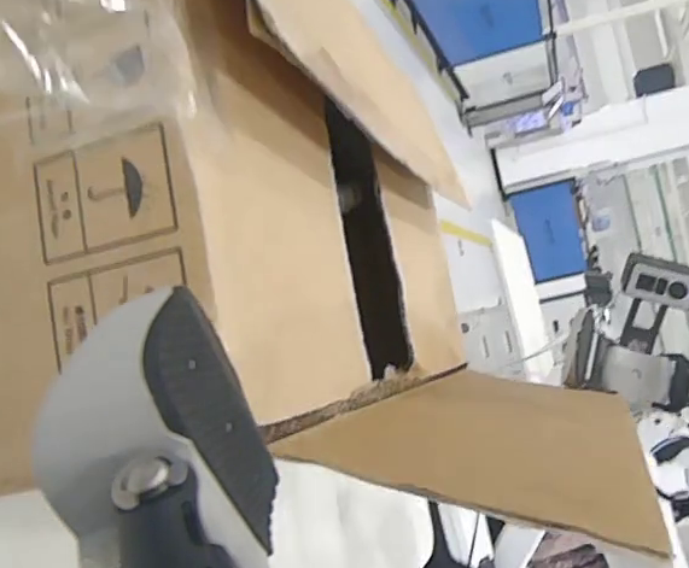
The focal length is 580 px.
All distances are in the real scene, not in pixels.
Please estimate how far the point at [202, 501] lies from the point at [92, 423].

19 mm.

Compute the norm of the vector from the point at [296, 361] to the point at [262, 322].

25 mm.

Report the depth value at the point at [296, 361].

221 mm.

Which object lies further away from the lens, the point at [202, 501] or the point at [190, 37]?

The point at [190, 37].

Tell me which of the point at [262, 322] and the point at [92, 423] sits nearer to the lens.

The point at [92, 423].

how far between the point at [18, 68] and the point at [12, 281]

69 mm.

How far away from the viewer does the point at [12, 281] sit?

207 mm.

